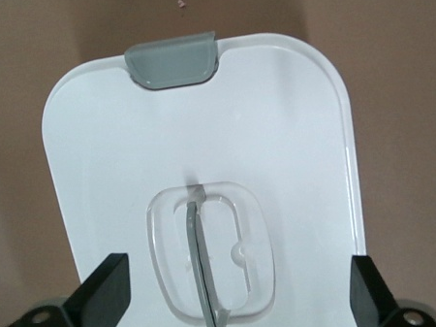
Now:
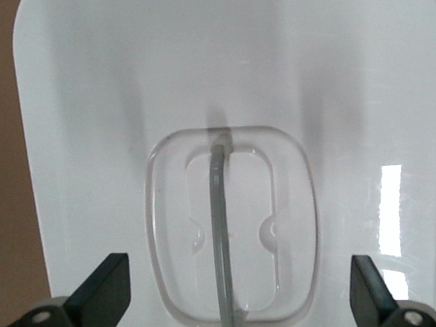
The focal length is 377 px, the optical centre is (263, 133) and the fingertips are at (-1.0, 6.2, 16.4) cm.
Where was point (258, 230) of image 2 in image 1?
[230, 252]
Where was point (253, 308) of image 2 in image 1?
[233, 307]
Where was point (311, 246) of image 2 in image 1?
[270, 262]
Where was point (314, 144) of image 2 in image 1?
[262, 191]
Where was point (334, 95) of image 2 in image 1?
[271, 157]
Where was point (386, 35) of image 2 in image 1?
[302, 115]
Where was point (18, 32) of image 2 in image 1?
[45, 128]
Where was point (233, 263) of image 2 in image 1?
[214, 277]
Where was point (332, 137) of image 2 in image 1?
[274, 185]
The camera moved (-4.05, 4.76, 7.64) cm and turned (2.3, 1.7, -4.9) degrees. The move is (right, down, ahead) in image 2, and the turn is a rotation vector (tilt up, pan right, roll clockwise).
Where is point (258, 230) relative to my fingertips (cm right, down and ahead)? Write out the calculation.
In image 1: (230, 252)
Lens distortion: small
With the camera's turn undone = (230, 252) rotated by (-2.3, -1.7, 4.9) degrees = (207, 265)
Parallax in x = 207 - 258 = -51 px
Pixels from centre = 207 - 263 = -56 px
Depth = (focal length * move right - pixels from centre * move ahead) / parallax = (377 * (-4.05) - (-56) * 7.64) / (-51) = (-1526.85 - (-427.84)) / (-51) = -1099.01 / (-51) = 21.5 cm
Right of the camera = (x - centre x) * depth / focal length = (258 - 263) * 21.5 / 377 = -0.3 cm
Down from the camera = (y - centre y) * depth / focal length = (230 - 133) * 21.5 / 377 = 5.5 cm
Offset = (right, down, depth) - fingertips = (-0.3, 5.5, 21.5) - (-1.0, 6.2, 16.4) = (0.7, -0.7, 5.1) cm
If I closed now, would that point be between the fingertips? no
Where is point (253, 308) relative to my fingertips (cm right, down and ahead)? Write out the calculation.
In image 1: (233, 307)
Lens distortion: small
With the camera's turn undone = (233, 307) rotated by (-2.3, -1.7, 4.9) degrees = (205, 323)
Parallax in x = 205 - 253 = -48 px
Pixels from centre = 205 - 263 = -58 px
Depth = (focal length * move right - pixels from centre * move ahead) / parallax = (377 * (-4.05) - (-58) * 7.64) / (-48) = (-1526.85 - (-443.12)) / (-48) = -1083.73 / (-48) = 22.6 cm
Right of the camera = (x - centre x) * depth / focal length = (253 - 263) * 22.6 / 377 = -0.6 cm
Down from the camera = (y - centre y) * depth / focal length = (308 - 133) * 22.6 / 377 = 10.5 cm
Offset = (right, down, depth) - fingertips = (-0.6, 10.5, 22.6) - (-1.0, 6.2, 16.4) = (0.4, 4.3, 6.2) cm
If I closed now, would that point be between the fingertips? no
